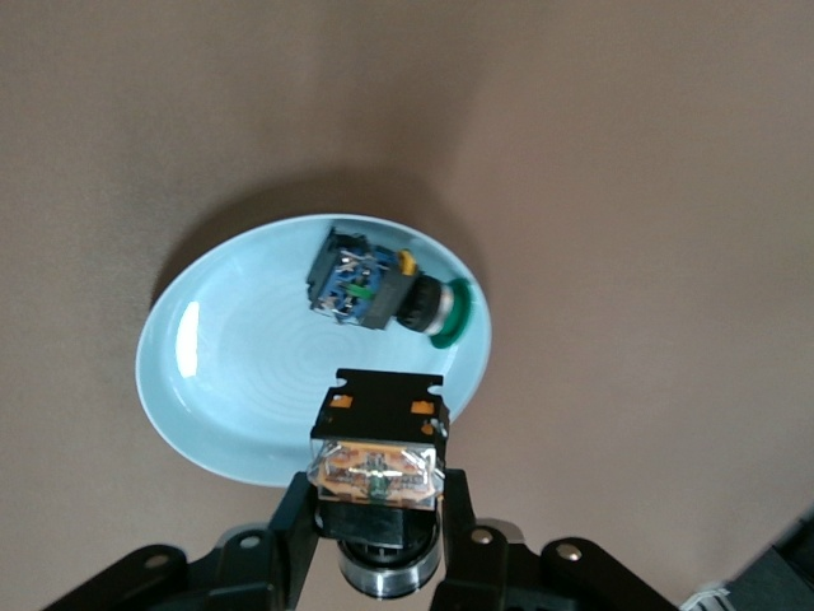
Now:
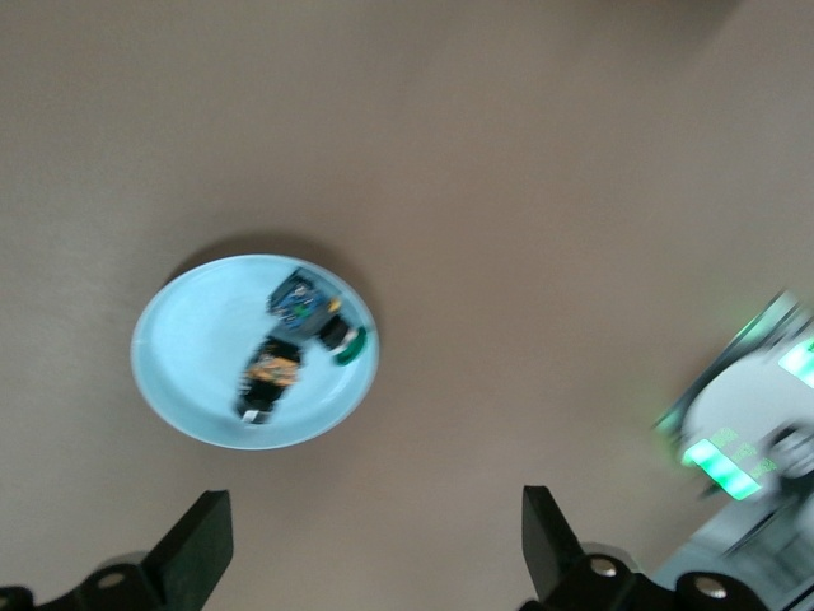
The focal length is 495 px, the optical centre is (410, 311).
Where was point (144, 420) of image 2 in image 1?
[209, 479]
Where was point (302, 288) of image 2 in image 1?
[349, 257]
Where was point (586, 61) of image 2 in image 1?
out of view
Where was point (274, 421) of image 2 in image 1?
hidden
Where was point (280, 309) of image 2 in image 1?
[328, 299]
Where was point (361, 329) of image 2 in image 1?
[457, 283]
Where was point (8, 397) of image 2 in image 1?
[32, 504]
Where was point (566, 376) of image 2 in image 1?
[762, 254]
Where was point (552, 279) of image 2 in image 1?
[736, 111]
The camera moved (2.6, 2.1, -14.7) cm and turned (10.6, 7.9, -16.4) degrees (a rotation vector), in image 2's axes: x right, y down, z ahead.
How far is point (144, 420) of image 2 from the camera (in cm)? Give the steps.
Match in image 1: (209, 479)
Lens distortion: small
With the camera's turn undone = (209, 479) rotated by (-10.6, -7.9, 16.4) degrees = (44, 519)
Shift in x = 44 − 144 = -100 px
Pixels from centre = 44 − 410 = -366 px
Depth = (focal length × move right − pixels from centre × move ahead) / shift = (495 × 2.6 − (-366) × (-14.7)) / (-100) = (1287 − 5380.2) / (-100) = -4093.2 / (-100) = 40.9 cm
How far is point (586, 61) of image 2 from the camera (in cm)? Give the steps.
Match in image 1: out of view, so can't triangulate
Depth ≈ 36.0 cm
